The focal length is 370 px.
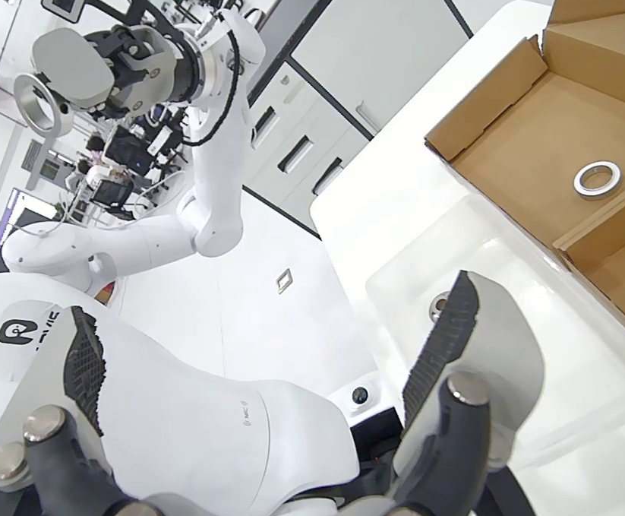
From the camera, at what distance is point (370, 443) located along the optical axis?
97.1 cm

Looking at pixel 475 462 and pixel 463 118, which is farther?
pixel 463 118

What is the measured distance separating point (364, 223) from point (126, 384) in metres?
0.56

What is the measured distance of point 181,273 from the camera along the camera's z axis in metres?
3.50

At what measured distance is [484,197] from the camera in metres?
0.55

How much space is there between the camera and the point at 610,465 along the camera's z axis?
352 mm

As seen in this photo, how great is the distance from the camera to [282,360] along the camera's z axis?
192.7cm

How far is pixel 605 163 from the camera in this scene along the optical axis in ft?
1.57

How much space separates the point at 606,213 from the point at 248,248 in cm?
250.3

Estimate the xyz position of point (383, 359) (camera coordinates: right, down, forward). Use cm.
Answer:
(11.0, 16.8, 60.7)

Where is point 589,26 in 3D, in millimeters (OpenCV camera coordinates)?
(408, -341, 560)

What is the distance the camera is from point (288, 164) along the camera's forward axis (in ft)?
3.43

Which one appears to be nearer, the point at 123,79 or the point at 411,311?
the point at 123,79

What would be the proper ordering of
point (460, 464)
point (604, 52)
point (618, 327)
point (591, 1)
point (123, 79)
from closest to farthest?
point (460, 464) → point (123, 79) → point (618, 327) → point (604, 52) → point (591, 1)

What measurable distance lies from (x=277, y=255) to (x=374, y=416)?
1.61 m

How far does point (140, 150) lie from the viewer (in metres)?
3.03

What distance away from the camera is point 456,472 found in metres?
0.06

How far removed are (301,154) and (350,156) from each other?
15.6 cm

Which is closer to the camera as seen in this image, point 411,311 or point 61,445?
point 61,445

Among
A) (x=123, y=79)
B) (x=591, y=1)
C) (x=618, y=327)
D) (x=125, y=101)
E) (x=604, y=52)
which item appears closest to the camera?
(x=123, y=79)

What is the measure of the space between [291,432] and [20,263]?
1.476 ft

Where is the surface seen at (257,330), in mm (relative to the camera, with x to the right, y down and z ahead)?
(-374, 450, 2243)

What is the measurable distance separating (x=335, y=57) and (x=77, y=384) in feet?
3.28
